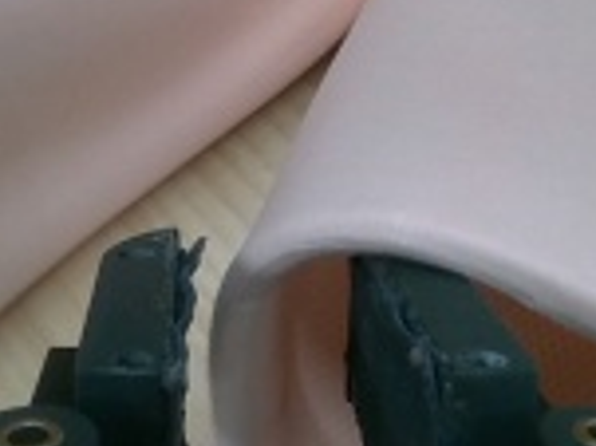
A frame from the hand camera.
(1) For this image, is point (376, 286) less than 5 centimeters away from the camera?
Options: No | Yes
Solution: No
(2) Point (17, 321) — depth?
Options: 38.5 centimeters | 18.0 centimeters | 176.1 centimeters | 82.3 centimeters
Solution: 18.0 centimeters
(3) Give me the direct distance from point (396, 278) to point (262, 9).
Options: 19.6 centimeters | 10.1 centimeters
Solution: 10.1 centimeters
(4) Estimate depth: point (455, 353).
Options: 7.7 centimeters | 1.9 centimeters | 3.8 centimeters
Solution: 7.7 centimeters
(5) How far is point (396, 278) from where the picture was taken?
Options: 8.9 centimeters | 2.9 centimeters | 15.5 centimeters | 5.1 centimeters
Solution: 8.9 centimeters
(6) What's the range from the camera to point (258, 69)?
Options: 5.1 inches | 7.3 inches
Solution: 7.3 inches
